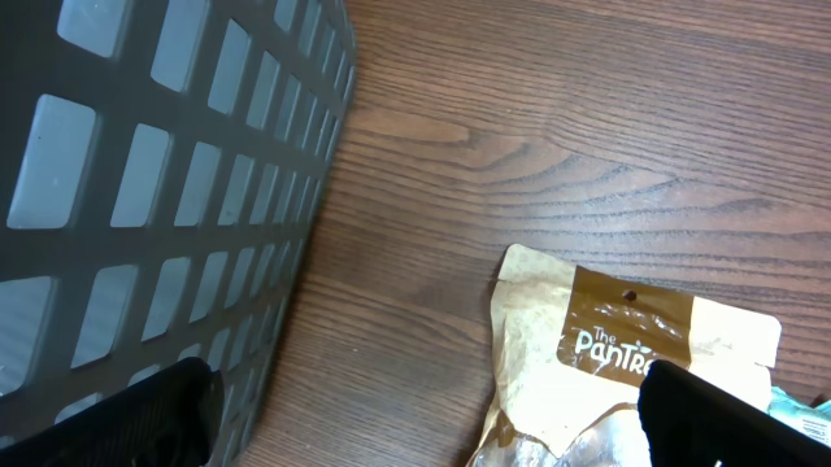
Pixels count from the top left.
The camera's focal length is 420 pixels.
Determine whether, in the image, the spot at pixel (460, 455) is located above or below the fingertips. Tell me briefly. In the image, the spot at pixel (460, 455) is below the fingertips.
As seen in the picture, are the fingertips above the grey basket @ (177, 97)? No.
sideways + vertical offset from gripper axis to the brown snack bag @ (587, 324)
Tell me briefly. Move the gripper 9.8 centimetres right and 8.1 centimetres down.
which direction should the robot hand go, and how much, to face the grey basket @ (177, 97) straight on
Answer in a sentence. To center the grey basket on the tool axis, the gripper moves 6.3 centimetres left and 5.6 centimetres up.
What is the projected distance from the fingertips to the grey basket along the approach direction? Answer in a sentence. Along where the gripper points, the separation between its tips and the grey basket is 4.6 centimetres.
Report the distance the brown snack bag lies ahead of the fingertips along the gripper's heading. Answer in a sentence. In the gripper's forward direction, the gap from the tips to the brown snack bag measures 12.4 centimetres.
